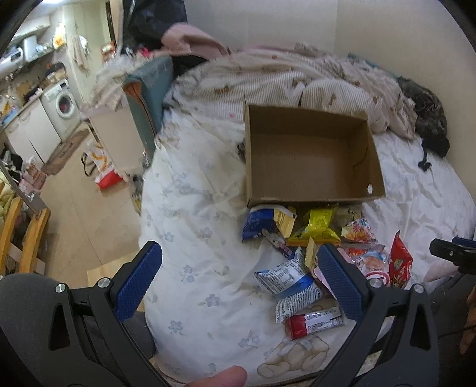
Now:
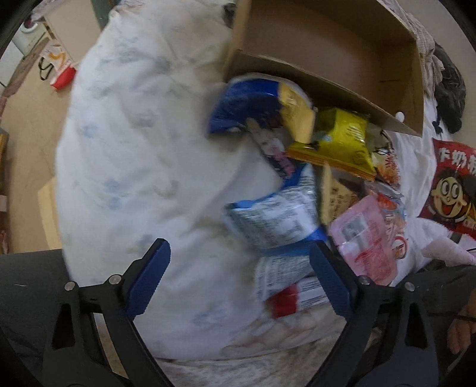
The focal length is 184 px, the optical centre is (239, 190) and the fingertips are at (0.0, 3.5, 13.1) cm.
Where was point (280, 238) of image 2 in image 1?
[283, 284]
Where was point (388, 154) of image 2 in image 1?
[354, 223]
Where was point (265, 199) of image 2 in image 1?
[275, 268]
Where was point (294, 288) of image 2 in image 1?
[302, 317]
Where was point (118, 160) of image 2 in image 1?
[191, 255]
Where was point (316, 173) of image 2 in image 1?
[303, 250]
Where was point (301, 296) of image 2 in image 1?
[308, 322]
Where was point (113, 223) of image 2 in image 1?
[189, 289]
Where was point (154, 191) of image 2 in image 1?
[214, 272]
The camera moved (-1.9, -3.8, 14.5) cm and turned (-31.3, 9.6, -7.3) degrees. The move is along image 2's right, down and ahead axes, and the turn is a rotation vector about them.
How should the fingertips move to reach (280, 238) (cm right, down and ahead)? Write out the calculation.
Same point in image 1: (283, 284)
Lens distortion: too large to triangulate
Depth by eye ≈ 12.9 cm
Right of the camera ≈ 3.0 cm
Down from the camera ≈ 3.5 cm
Offset = (right, down, depth) - fingertips = (3.0, 3.5, 12.9) - (0.0, 3.5, 13.1) = (3.0, 0.0, -0.2) cm
Would closing now pinch that exact spot? maybe
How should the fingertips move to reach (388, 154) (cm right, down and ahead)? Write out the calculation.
Same point in image 1: (354, 223)
Lens distortion: too large to triangulate
Depth by eye ≈ 16.2 cm
Right of the camera ≈ 17.8 cm
Down from the camera ≈ -4.3 cm
Offset = (right, down, depth) - fingertips = (17.8, -4.3, 16.2) - (0.0, 3.5, 13.1) = (17.8, -7.8, 3.1) cm
Would closing now pinch that exact spot? no
